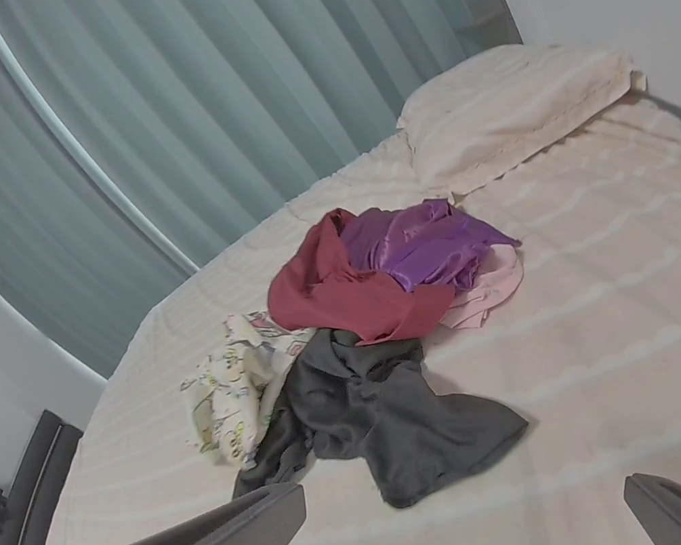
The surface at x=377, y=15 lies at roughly one hundred nineteen centimetres from the camera.
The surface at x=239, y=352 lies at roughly thirty-nine centimetres from the camera.
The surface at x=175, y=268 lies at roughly one hundred ninety-five centimetres from the camera.
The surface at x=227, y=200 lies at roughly one hundred seventy centimetres from the camera.
